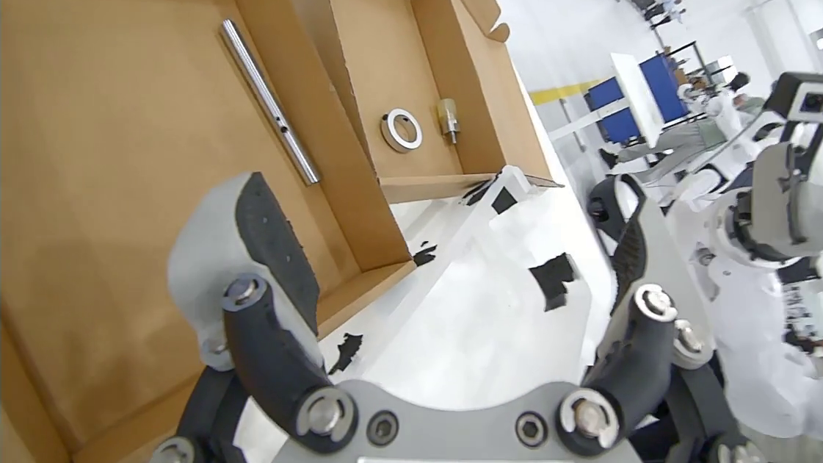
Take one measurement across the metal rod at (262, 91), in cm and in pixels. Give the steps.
True size: about 15.4 cm
Endpoints: (223, 20), (313, 183)
Size in the image = sqrt((313 - 223)^2 + (183 - 20)^2) = 186 px
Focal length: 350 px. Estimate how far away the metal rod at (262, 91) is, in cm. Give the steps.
Distance from the camera = focal length * true size / size in the image = 350 * 15.4 / 186 = 29.0 cm
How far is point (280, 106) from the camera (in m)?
0.29
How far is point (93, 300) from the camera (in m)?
0.18
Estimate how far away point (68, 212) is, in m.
0.18
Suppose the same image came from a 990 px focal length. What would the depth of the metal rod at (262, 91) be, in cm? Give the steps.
Distance from the camera = focal length * true size / size in the image = 990 * 15.4 / 186 = 82.0 cm
